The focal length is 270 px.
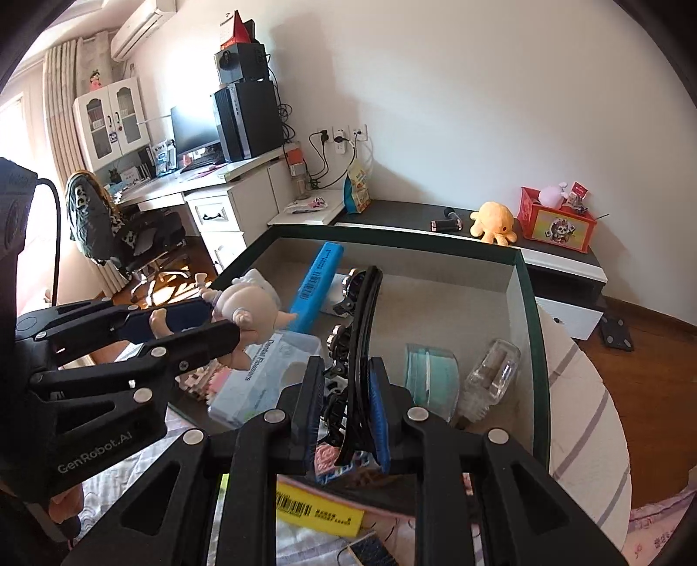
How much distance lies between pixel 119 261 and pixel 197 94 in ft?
3.667

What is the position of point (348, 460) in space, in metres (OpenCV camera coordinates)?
(0.002, 0.069, 0.100)

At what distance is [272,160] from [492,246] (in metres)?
1.166

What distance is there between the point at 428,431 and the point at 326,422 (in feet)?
0.173

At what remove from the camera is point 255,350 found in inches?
7.70

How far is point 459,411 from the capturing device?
15.9 cm

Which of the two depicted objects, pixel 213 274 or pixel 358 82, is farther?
pixel 213 274

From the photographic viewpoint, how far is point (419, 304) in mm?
259

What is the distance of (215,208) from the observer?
981 mm

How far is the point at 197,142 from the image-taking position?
3.997 ft

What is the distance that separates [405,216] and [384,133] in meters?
0.406

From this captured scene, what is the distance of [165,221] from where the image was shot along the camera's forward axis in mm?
1473

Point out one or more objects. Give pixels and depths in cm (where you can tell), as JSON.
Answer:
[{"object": "yellow highlighter", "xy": [320, 510], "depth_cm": 12.5}, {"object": "teal lidded tub", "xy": [431, 375], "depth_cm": 14.7}, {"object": "clear bottle", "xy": [490, 375]}, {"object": "clear flat plastic case", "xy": [266, 370]}]

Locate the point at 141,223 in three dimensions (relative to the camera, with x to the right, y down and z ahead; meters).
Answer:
(-1.343, -0.498, 1.357)

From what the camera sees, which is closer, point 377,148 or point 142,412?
point 142,412

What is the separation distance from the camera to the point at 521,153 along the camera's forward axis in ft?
2.765

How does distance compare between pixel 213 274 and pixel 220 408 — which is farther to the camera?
pixel 213 274

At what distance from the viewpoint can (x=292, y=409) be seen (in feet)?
0.279
